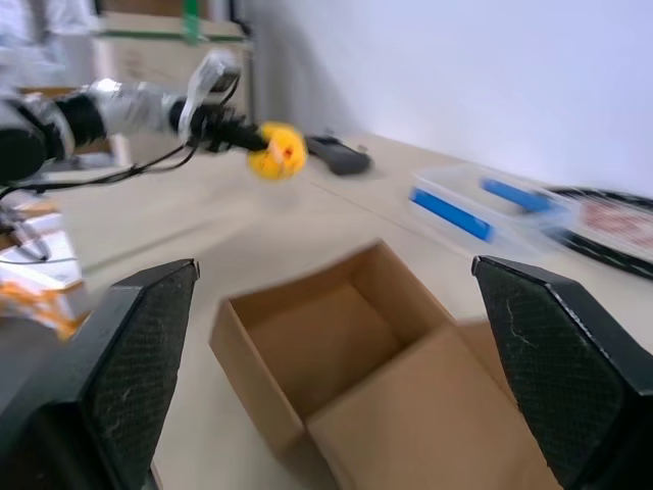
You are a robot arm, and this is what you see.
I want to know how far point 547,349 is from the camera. Looks like 7.2 centimeters.
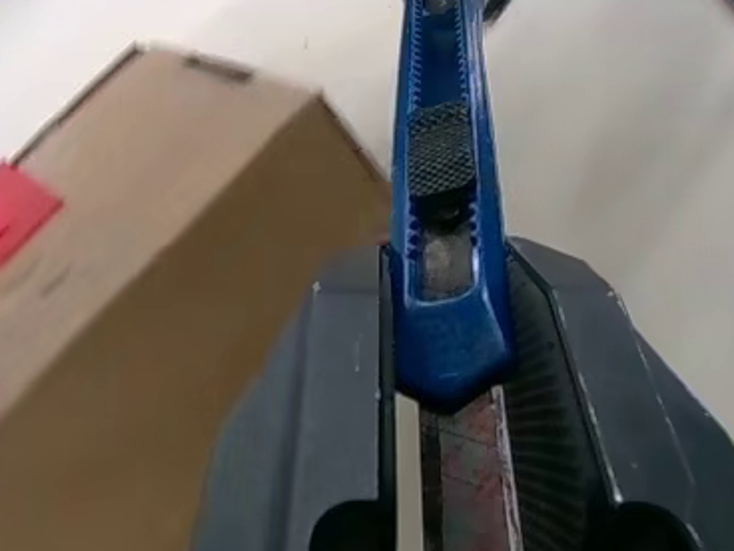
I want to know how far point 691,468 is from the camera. Looks like 6.3 centimeters.
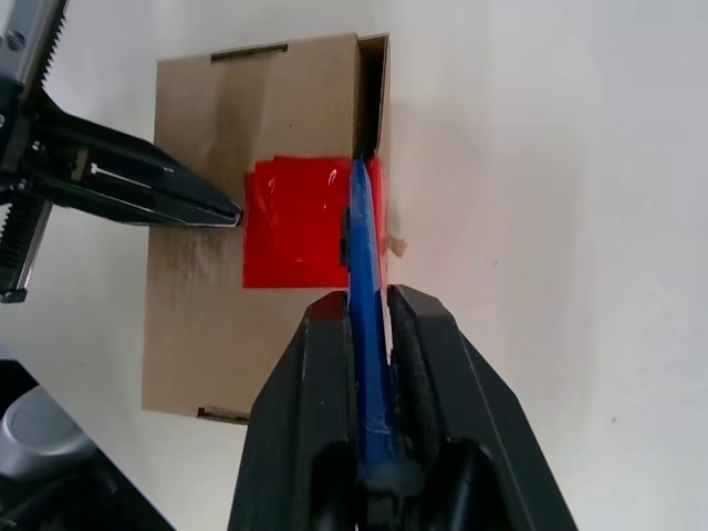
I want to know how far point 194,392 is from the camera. Looks like 16.0 centimeters.
